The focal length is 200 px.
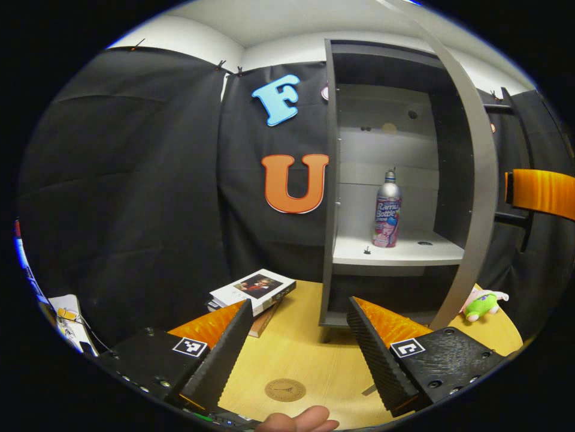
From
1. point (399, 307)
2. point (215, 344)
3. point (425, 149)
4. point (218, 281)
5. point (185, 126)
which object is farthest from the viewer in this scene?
point (218, 281)

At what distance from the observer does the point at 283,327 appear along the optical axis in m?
0.526

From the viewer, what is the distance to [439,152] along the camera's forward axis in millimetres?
470

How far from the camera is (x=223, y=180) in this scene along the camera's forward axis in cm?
89.4

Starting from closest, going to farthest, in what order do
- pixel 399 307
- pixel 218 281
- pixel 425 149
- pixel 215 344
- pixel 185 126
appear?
pixel 215 344 < pixel 399 307 < pixel 425 149 < pixel 185 126 < pixel 218 281

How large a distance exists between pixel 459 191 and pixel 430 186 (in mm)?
146

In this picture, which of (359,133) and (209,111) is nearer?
(359,133)

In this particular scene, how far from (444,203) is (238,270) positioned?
1.025m

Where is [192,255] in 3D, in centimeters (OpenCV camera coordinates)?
(-45.2, 20.6, 80.9)

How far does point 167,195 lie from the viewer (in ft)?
2.235

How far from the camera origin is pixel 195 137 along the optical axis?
73.1 centimetres

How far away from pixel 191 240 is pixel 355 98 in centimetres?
95.1

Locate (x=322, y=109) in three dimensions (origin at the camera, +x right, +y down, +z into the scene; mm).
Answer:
(153, -577, 772)

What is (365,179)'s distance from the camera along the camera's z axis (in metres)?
0.585

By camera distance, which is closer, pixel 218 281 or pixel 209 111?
pixel 209 111

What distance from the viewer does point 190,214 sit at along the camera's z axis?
0.786 meters

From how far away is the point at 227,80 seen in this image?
79.5 centimetres

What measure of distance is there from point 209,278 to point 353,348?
772 millimetres

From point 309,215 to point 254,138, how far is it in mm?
511

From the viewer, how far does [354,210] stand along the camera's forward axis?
2.009 feet

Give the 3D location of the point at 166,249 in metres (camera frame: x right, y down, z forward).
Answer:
(-0.525, 0.161, 0.697)

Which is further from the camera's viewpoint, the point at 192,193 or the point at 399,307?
the point at 192,193

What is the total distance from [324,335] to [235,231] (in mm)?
706
